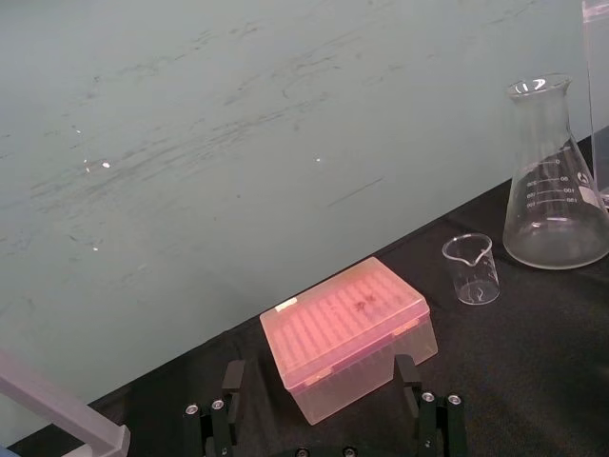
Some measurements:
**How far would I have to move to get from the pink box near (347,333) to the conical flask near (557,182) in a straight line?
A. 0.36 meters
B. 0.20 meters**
B

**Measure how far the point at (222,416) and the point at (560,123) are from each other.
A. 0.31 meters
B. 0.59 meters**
A

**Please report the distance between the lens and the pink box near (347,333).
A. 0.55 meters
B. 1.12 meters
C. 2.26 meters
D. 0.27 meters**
D

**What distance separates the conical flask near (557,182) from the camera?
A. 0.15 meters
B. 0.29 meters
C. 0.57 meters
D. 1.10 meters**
B

